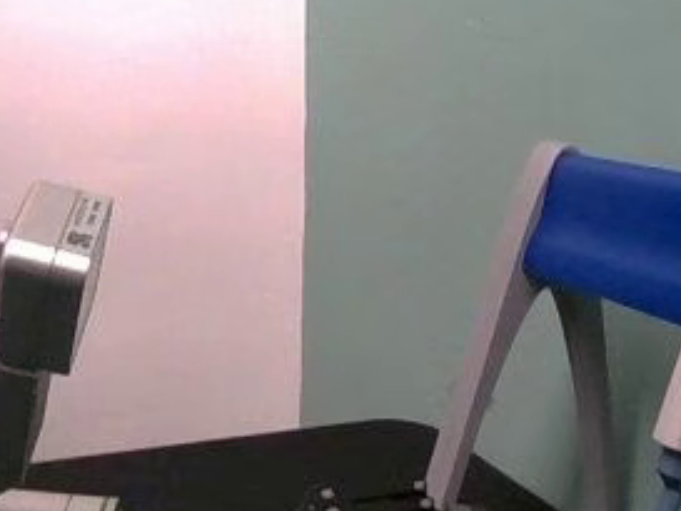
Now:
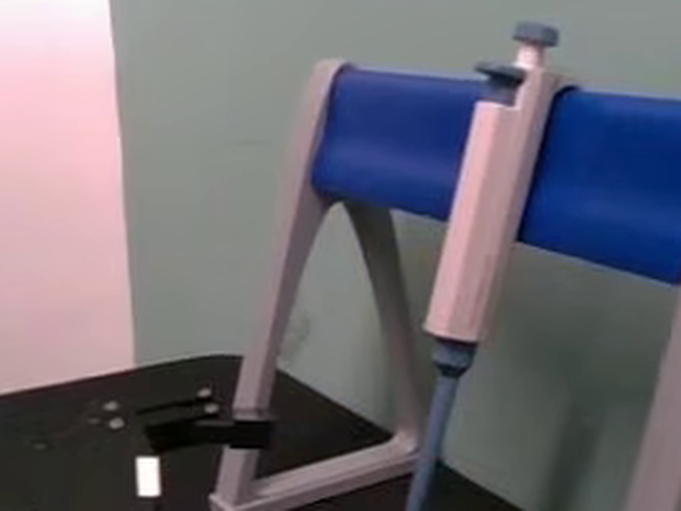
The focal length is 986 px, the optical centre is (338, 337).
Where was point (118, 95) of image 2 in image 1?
[307, 154]
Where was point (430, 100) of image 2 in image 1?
[664, 195]
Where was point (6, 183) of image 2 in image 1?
[193, 233]
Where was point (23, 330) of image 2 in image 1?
[197, 376]
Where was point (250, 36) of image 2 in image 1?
[451, 106]
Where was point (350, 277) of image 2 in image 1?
[540, 356]
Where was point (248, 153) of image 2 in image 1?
[439, 221]
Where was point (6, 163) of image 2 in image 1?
[195, 214]
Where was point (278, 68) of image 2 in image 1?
[479, 140]
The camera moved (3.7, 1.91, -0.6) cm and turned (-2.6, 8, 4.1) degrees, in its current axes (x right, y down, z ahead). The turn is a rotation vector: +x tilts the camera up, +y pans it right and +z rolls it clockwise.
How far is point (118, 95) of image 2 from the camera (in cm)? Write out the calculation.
Match in image 1: (307, 154)
Lens distortion: small
With the camera's turn undone = (307, 154) rotated by (2.6, -8, -4.1) degrees = (152, 112)
Parallax in x = 152 - 118 = 34 px
Pixels from centre = 152 - 338 = -186 px
Depth = (focal length * move right - pixels from centre * move ahead) / parallax = (986 * 3.7 - (-186) * (-0.6)) / 34 = (3648.2 - 111.6) / 34 = 3536.6 / 34 = 104.0 cm
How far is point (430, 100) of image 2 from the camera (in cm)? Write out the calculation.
Match in image 1: (664, 195)
Lens distortion: small
With the camera's turn undone = (664, 195) rotated by (2.6, -8, -4.1) degrees = (507, 137)
Parallax in x = 507 - 430 = 77 px
Pixels from centre = 507 - 338 = 169 px
Depth = (focal length * move right - pixels from centre * move ahead) / parallax = (986 * 3.7 - 169 * (-0.6)) / 77 = (3648.2 - (-101.4)) / 77 = 3749.6 / 77 = 48.7 cm
